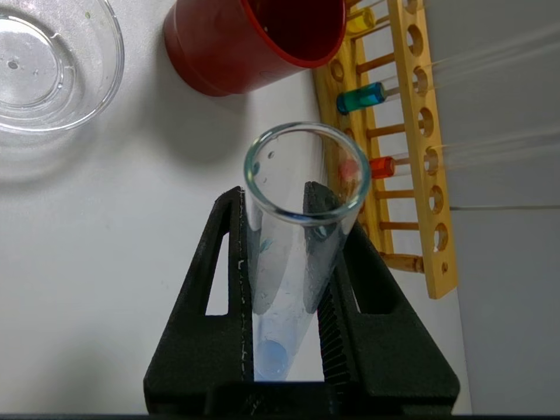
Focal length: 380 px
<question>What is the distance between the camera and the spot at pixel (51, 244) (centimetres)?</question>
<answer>19.5 centimetres</answer>
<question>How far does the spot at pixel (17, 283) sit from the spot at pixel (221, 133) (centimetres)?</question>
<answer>15.9 centimetres</answer>
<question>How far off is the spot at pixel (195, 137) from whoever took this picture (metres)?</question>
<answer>0.258 metres</answer>
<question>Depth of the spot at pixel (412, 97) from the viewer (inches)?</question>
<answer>11.1 inches</answer>
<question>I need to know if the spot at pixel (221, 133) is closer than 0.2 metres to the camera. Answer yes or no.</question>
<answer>No</answer>
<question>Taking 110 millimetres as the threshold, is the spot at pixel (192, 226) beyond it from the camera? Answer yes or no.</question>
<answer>Yes</answer>
